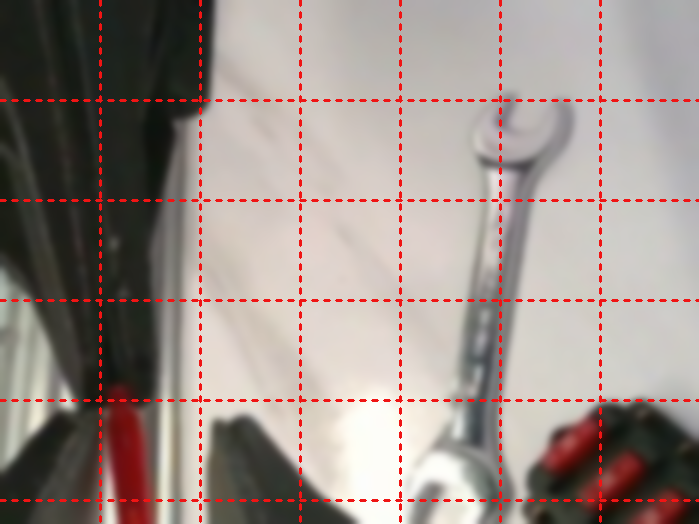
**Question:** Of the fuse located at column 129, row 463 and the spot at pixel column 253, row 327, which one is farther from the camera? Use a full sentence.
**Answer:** Comparing the fuse located at column 129, row 463 and the spot at pixel column 253, row 327, the more distant object is the spot at pixel column 253, row 327.

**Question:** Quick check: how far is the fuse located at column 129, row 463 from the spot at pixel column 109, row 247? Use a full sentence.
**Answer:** A straight line from the fuse located at column 129, row 463 to the spot at pixel column 109, row 247 would be 32 mm long.

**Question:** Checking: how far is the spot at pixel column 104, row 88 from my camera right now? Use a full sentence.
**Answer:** The spot at pixel column 104, row 88 lies at roughly 143 mm from the camera.

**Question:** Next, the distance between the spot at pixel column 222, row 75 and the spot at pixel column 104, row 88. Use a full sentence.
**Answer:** The distance from the spot at pixel column 222, row 75 to the spot at pixel column 104, row 88 is 373 mm.

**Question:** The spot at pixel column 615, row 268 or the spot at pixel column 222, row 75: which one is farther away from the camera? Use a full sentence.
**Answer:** In this photo, of the spot at pixel column 615, row 268 and the spot at pixel column 222, row 75, the more distant one is the spot at pixel column 222, row 75.

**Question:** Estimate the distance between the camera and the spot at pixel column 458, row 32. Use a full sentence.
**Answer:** The spot at pixel column 458, row 32 appears at a camera distance of 447 mm.

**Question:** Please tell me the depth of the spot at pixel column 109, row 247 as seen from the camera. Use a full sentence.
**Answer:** Along the camera's viewing axis, the spot at pixel column 109, row 247 is 143 mm out.

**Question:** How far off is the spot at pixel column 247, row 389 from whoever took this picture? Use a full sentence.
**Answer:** The spot at pixel column 247, row 389 is at a depth of 412 mm.

